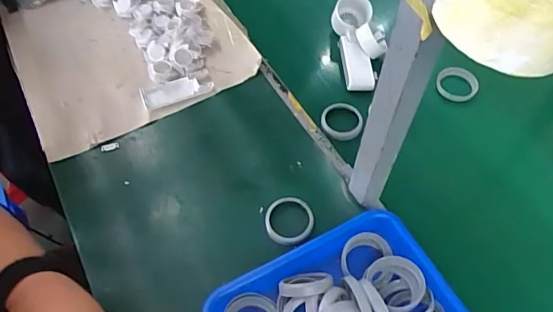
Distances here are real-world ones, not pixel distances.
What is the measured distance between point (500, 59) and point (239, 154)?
417 mm

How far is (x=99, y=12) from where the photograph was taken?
0.80 meters

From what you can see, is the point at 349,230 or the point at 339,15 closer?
the point at 349,230

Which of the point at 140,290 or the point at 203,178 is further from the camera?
the point at 203,178

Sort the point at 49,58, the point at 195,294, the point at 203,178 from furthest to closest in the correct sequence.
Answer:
the point at 49,58 → the point at 203,178 → the point at 195,294

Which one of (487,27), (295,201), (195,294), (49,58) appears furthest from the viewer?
(49,58)

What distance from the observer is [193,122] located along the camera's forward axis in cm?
64.4

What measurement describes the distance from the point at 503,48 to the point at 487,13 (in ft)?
0.07

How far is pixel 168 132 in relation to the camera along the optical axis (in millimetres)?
640

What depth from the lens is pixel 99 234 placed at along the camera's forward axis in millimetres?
552

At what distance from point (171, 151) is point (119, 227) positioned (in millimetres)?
130

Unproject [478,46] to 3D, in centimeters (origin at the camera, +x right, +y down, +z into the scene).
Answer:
(11.0, -5.9, 23.5)

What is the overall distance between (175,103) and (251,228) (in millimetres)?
237

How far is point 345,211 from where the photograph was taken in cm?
53.5

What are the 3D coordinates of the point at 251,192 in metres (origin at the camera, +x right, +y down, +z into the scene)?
(-0.034, 0.049, 0.576)

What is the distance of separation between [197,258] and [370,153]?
0.805 feet

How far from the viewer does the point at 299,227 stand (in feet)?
1.72

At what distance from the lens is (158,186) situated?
0.60 metres

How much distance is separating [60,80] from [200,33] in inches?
9.74

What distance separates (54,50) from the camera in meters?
0.75

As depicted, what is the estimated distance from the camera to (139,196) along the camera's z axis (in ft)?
1.94

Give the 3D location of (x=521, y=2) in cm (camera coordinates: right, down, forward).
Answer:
(12.0, -7.5, 21.2)
